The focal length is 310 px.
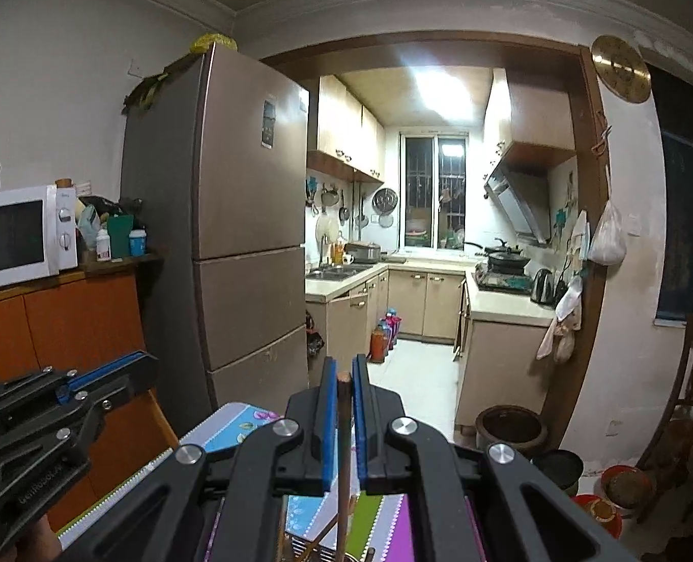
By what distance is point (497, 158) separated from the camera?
70.44 inches

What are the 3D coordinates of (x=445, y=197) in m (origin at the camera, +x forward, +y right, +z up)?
(3.353, 1.131, 0.959)

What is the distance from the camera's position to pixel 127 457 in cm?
76.8

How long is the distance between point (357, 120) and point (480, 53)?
149.2 centimetres

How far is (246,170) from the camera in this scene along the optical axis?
3.078ft

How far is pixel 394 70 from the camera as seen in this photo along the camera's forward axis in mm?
1877

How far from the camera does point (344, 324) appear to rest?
6.364 feet

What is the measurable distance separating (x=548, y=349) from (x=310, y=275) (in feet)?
5.643

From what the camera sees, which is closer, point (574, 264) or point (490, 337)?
point (574, 264)

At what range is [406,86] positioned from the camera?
214.7 cm

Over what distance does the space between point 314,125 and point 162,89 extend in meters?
1.127

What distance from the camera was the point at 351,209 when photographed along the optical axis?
3.452 meters

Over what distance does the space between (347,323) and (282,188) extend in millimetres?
1065

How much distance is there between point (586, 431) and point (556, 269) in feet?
3.214

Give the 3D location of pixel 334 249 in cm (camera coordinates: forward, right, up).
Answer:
(303.0, -11.6, 30.4)

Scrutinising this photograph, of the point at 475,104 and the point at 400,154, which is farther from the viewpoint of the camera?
the point at 400,154

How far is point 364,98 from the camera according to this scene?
2442 millimetres

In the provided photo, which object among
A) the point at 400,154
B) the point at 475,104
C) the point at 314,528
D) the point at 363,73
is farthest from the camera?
the point at 400,154

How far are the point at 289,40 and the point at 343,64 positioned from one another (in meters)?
0.331

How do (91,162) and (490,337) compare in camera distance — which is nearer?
(91,162)

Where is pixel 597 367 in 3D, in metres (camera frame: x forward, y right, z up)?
(1.022, 1.129, -0.376)

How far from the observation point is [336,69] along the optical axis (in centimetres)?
143.6

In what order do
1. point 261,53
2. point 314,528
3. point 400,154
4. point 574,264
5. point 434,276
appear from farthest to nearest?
1. point 400,154
2. point 434,276
3. point 261,53
4. point 574,264
5. point 314,528
